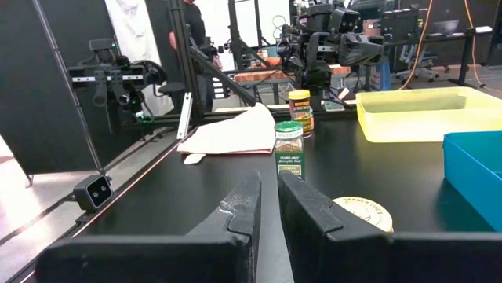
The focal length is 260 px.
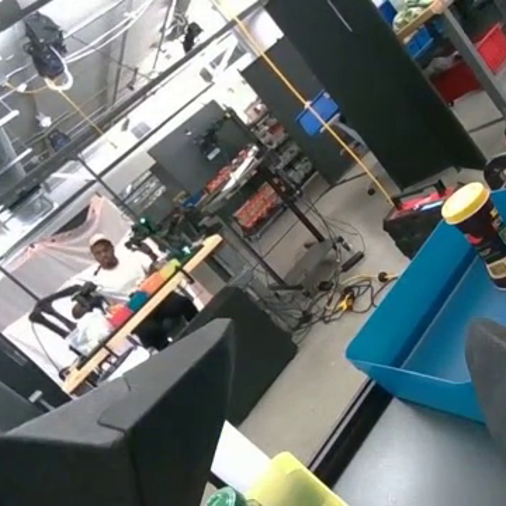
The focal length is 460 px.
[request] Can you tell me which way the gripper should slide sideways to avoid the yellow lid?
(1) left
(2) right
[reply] 1
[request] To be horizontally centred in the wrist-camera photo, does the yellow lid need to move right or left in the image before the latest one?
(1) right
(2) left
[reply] 2
